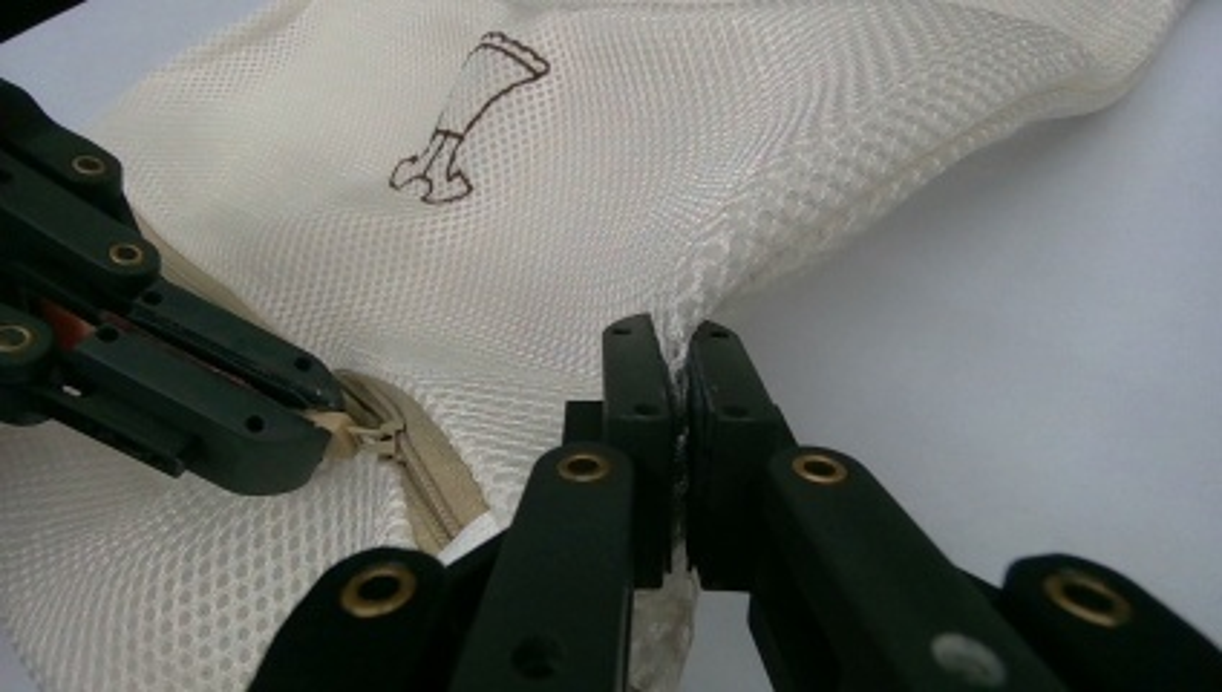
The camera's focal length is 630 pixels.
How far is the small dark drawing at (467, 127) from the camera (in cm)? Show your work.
True span ≈ 7.0 cm
Edge pixels: (422, 197), (521, 44)
Span in the image = √((521 - 422)² + (197 - 44)²) = 182 px
Distance = focal length × true span / span in the image = 630 × 7.0 / 182 = 24.2 cm
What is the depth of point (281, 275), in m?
0.22
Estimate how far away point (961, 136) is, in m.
0.15
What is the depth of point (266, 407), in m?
0.12
